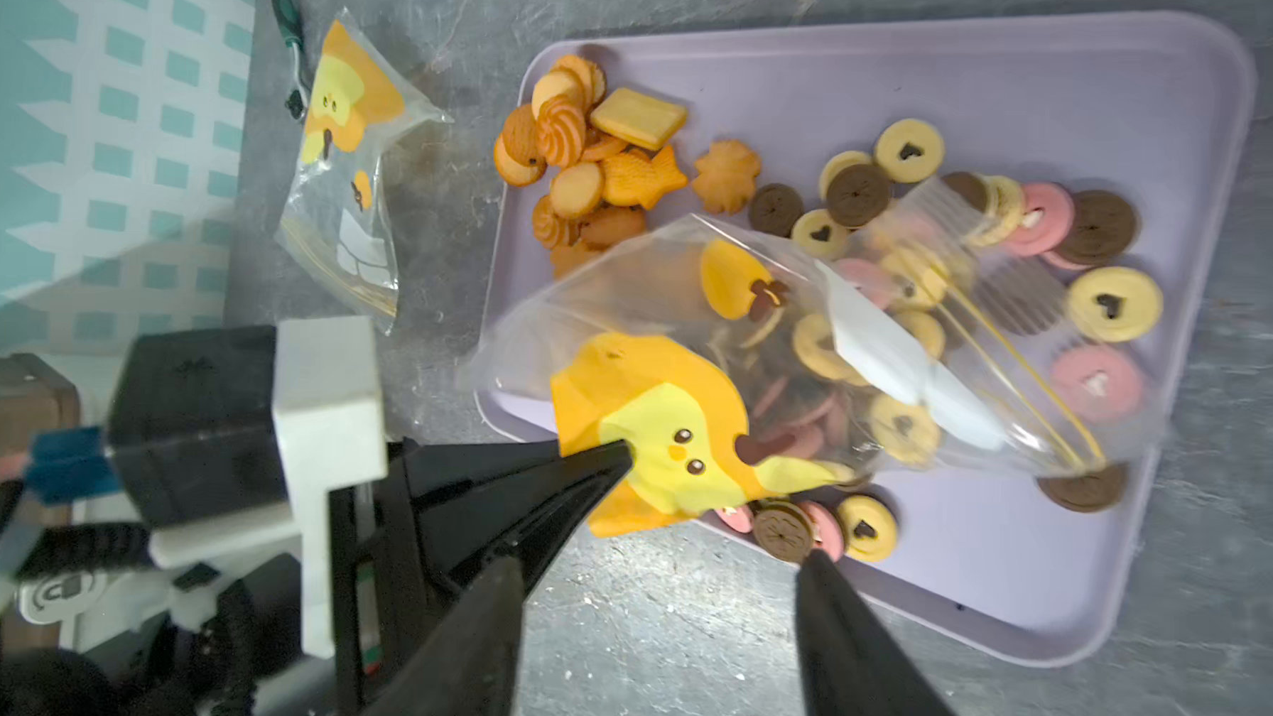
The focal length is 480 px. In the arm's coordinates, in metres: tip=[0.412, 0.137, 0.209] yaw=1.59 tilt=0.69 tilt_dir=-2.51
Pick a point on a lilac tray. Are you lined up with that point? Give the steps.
Lilac tray: pixel (1111, 101)
Where the gripper would land if lowered vertically: (767, 486)
Error right in the image: about 0.139 m
Error up in the image: about 0.155 m
Image right, in the arm's axes = (cos(yaw), sin(yaw)) = (cos(1.59), sin(1.59)) = (-0.019, 1.000)
Image up, in the arm's axes = (-sin(yaw), cos(yaw)) = (-1.000, -0.019)
Move = error right * image right + error up * image up = 0.139 * (-0.019, 1.000) + 0.155 * (-1.000, -0.019) = (-0.158, 0.136) m
Target = tip + move = (0.412, 0.137) + (-0.158, 0.136) = (0.254, 0.273) m
Distance to move = sqrt((-0.158)^2 + 0.136^2) = 0.208 m
Lined up (within 0.02 m)? 0.208 >= 0.02, so no
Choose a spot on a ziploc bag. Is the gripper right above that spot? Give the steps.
Ziploc bag: pixel (367, 104)
Where the gripper would land if lowered vertically: (767, 486)
Error right in the image: about -0.315 m
Error up in the image: about 0.232 m
Image right, in the arm's axes = (cos(yaw), sin(yaw)) = (cos(1.59), sin(1.59)) = (-0.019, 1.000)
Image up, in the arm's axes = (-sin(yaw), cos(yaw)) = (-1.000, -0.019)
Move = error right * image right + error up * image up = -0.315 * (-0.019, 1.000) + 0.232 * (-1.000, -0.019) = (-0.226, -0.319) m
Target = tip + move = (0.412, 0.137) + (-0.226, -0.319) = (0.186, -0.182) m
Distance to move = sqrt((-0.226)^2 + (-0.319)^2) = 0.391 m
Lined up (within 0.02 m)? 0.391 >= 0.02, so no
